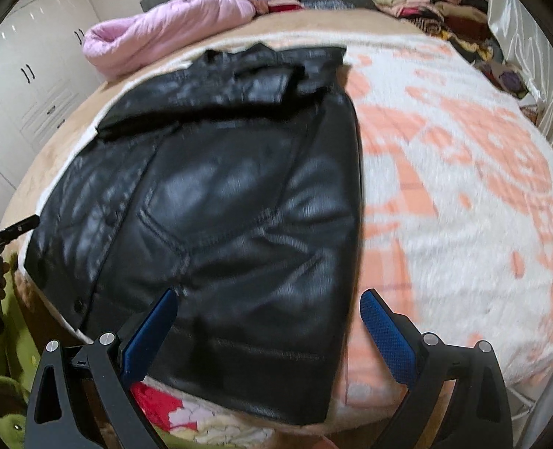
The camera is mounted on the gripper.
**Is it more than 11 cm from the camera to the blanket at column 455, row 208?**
Yep

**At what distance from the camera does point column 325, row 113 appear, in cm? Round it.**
Looks like 19 cm.

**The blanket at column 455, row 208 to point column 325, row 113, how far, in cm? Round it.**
About 14 cm, straight-line.

